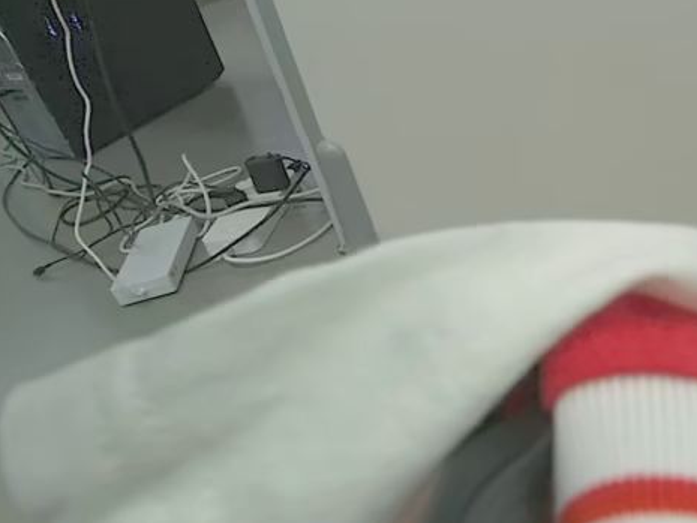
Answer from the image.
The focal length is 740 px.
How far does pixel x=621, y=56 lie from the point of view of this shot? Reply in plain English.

Close to 0.610m.

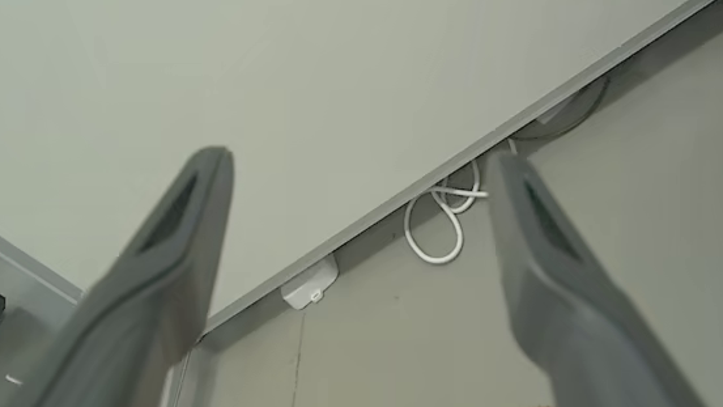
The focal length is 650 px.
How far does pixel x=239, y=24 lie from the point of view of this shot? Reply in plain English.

Close to 0.712m.

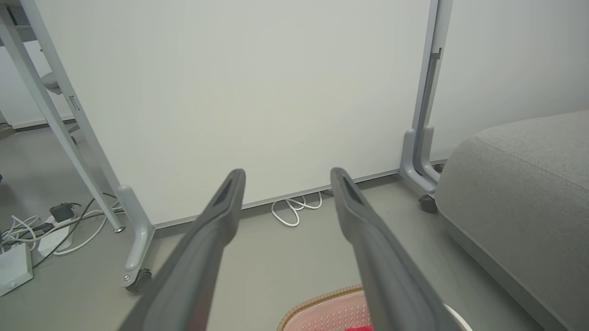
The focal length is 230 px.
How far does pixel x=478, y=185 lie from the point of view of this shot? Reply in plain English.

Close to 0.485m.

